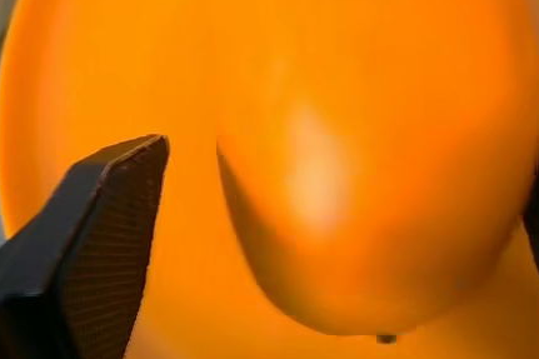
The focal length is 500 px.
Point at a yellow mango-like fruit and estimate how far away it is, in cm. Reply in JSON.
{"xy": [378, 71], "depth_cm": 6.9}
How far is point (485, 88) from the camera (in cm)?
7.2
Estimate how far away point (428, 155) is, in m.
0.069
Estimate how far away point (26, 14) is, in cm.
13.8
